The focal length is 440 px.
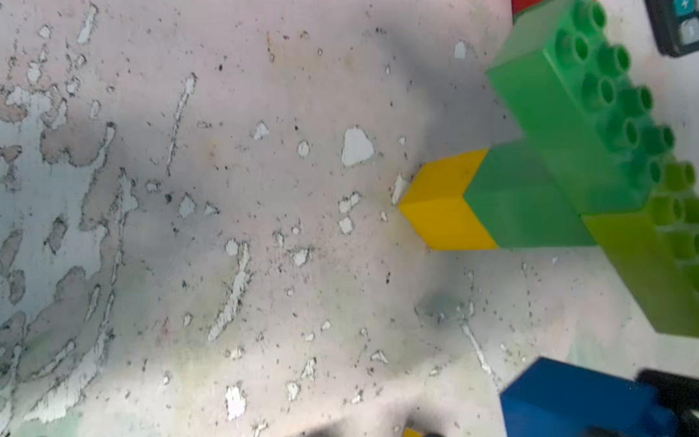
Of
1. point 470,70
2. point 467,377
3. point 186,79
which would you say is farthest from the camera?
point 470,70

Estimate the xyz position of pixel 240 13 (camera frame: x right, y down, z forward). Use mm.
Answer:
(-50, -86, 188)

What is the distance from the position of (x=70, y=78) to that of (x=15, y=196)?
0.150ft

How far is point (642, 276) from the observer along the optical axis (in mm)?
191

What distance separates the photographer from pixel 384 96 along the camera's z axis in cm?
23.8

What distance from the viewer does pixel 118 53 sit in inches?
6.01

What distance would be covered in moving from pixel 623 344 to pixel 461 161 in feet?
0.677

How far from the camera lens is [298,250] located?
0.654ft

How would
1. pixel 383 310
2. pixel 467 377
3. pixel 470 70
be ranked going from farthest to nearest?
pixel 470 70, pixel 467 377, pixel 383 310

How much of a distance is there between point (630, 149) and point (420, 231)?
9.8cm

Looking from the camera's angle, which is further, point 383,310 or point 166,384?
point 383,310

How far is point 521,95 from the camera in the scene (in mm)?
157

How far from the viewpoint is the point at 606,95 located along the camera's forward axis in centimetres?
15.9

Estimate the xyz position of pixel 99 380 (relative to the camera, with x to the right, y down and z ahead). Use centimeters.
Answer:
(-8.9, 5.5, 14.3)

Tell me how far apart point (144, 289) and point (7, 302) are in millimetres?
47

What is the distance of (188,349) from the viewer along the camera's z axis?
16.5 cm

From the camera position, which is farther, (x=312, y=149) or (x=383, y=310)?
(x=383, y=310)

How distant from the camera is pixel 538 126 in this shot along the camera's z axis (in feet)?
0.537

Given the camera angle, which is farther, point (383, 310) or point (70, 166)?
point (383, 310)

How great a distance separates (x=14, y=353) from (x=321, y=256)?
0.423 ft

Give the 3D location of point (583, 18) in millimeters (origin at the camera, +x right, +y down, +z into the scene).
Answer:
(67, -57, 153)

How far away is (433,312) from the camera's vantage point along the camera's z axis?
249 millimetres

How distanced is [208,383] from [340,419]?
6.7 centimetres
